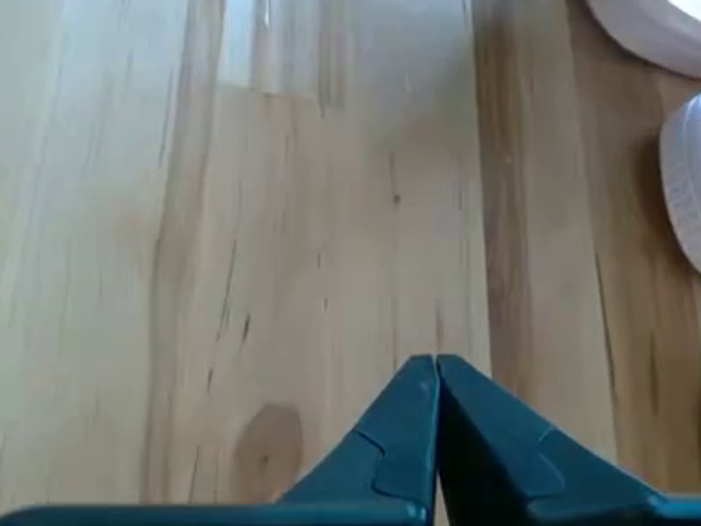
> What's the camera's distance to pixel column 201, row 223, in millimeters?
About 163 mm
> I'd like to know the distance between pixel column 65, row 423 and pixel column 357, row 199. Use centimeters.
About 9.7 cm
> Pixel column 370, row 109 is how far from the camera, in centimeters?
About 19.2 cm
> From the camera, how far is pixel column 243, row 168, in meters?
About 0.172 m
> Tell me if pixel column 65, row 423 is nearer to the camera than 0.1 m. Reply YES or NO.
NO
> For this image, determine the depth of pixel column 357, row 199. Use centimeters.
About 18.1 cm
